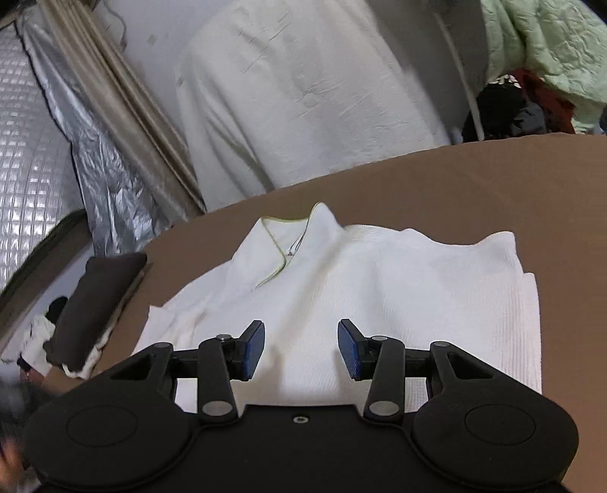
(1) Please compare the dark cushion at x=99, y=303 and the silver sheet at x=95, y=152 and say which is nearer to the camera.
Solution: The dark cushion
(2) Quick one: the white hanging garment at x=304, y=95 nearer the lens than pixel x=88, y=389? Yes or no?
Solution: No
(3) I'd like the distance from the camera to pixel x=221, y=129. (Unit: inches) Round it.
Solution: 31 in
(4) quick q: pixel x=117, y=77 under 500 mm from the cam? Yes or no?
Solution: No
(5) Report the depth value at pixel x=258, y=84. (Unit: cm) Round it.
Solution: 67 cm
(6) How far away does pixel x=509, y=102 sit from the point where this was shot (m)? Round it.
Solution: 0.53 m
